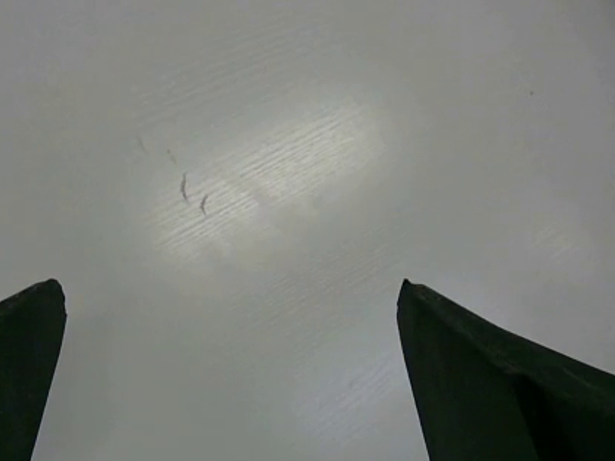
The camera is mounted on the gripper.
Of pixel 140,454 and pixel 465,340, nearest the camera position is pixel 465,340.
Of pixel 308,168 and pixel 62,265, nearest the camera position is pixel 62,265.
Of pixel 493,413 and pixel 77,432, nearest the camera position is pixel 493,413.
From the lens, pixel 136,454 is about 34.9 cm away.
Going straight from pixel 136,454 to pixel 493,413 covers 30.8 cm.
